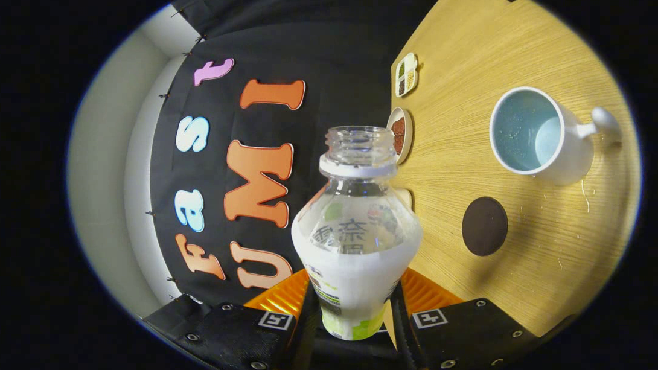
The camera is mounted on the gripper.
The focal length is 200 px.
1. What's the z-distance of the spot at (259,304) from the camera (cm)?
About 8.5 centimetres
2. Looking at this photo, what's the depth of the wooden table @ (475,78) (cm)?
About 25.7 centimetres
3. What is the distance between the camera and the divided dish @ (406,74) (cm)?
About 57.4 centimetres
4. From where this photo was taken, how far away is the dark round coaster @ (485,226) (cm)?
About 25.4 centimetres
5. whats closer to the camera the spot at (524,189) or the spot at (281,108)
The spot at (524,189)
